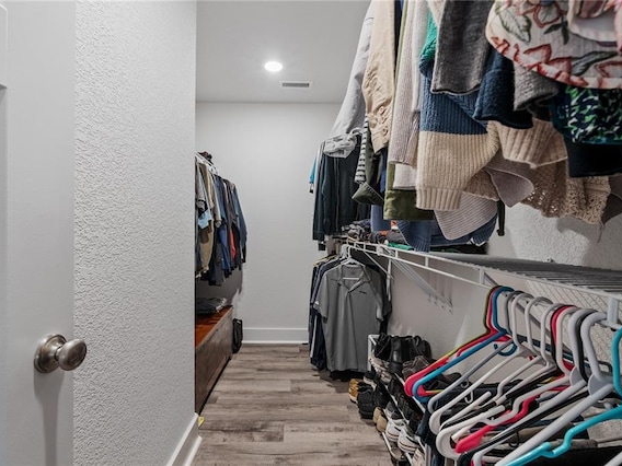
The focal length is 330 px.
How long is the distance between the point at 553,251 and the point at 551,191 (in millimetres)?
503

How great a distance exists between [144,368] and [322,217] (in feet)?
5.22

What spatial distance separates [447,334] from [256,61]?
7.57 feet

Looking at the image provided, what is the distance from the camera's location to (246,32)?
217 cm

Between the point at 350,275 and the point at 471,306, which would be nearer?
the point at 471,306

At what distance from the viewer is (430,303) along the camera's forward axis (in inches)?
74.1

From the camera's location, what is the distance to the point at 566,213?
0.70 metres

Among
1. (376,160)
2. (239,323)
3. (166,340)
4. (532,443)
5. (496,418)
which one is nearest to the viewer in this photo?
(532,443)

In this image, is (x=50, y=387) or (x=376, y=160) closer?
(x=50, y=387)

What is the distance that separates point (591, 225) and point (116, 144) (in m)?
1.32

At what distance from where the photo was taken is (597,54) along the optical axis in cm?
34

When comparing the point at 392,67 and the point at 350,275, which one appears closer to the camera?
the point at 392,67

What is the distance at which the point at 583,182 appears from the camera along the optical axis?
672 millimetres

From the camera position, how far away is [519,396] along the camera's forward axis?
0.70 meters

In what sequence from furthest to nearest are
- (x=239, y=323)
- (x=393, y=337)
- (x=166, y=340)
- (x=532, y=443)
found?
1. (x=239, y=323)
2. (x=393, y=337)
3. (x=166, y=340)
4. (x=532, y=443)

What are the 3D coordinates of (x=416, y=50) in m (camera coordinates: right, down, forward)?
(0.20, -0.34, 0.63)

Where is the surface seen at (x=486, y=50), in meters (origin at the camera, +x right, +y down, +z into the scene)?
(0.24, -0.25, 0.46)

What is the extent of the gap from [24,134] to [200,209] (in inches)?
59.0

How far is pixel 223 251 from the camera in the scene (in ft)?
8.16

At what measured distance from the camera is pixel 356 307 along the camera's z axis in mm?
2470

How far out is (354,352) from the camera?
8.01ft

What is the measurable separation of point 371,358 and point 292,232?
1.71 meters

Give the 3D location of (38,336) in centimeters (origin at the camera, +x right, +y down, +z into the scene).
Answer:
(-43, 16, 50)
